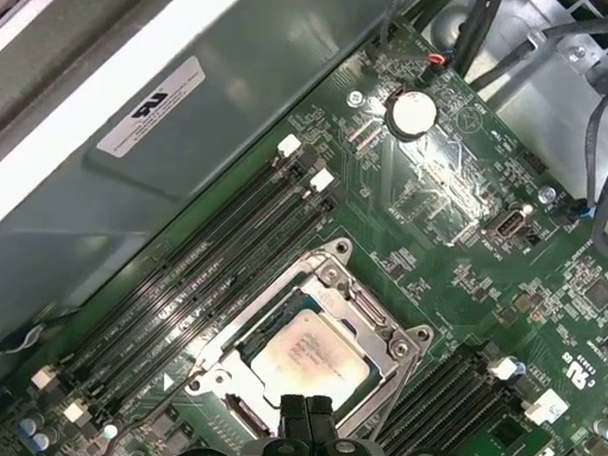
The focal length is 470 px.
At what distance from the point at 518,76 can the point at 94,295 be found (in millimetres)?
234

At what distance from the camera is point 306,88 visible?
216 millimetres

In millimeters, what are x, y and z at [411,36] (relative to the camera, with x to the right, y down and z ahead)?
(50, -90, 225)

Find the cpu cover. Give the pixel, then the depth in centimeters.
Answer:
(374, 305), 21.7 centimeters

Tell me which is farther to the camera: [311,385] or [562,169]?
[562,169]

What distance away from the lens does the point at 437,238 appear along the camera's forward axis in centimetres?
22.4

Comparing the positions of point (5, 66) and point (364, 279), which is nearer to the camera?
point (5, 66)

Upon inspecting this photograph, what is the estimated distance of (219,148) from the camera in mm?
187

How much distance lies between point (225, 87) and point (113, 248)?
9.3cm

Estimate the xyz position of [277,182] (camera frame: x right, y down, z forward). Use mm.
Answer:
(-12, -21, 217)

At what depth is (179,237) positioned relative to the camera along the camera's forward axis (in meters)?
0.217

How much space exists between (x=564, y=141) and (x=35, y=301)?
0.252m

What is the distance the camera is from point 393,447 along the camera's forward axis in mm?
218

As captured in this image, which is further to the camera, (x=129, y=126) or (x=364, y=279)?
(x=364, y=279)

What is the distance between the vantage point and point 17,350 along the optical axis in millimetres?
192

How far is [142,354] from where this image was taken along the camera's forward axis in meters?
0.214

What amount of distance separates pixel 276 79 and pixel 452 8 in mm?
125

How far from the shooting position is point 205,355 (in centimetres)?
21.6
